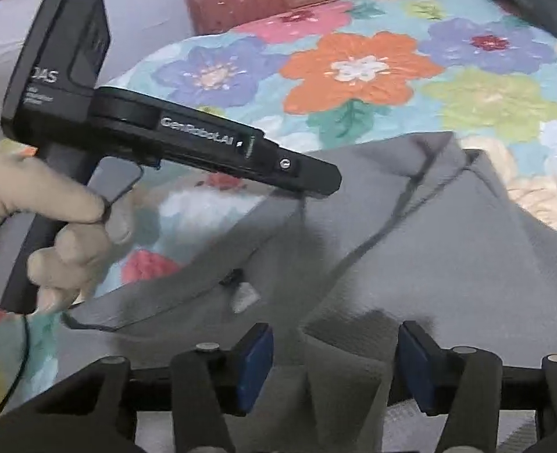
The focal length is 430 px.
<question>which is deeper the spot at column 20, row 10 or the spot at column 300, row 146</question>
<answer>spot at column 20, row 10</answer>
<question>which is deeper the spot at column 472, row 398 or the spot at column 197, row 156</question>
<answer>spot at column 197, row 156</answer>
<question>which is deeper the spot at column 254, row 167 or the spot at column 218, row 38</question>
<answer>spot at column 218, row 38</answer>
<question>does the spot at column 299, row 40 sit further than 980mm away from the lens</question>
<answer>no</answer>
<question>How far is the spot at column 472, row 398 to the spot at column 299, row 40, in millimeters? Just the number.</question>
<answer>481</answer>
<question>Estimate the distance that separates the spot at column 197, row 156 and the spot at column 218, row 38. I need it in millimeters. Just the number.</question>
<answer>391</answer>
